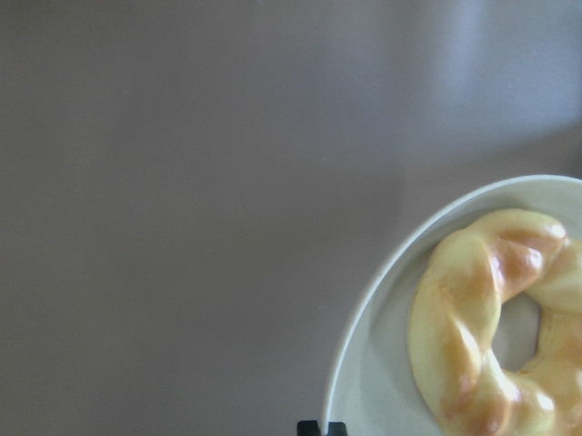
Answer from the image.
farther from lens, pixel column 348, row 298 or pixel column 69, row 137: pixel column 348, row 298
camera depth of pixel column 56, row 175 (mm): 226
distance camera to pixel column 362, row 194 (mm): 293
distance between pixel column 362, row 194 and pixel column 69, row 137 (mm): 183
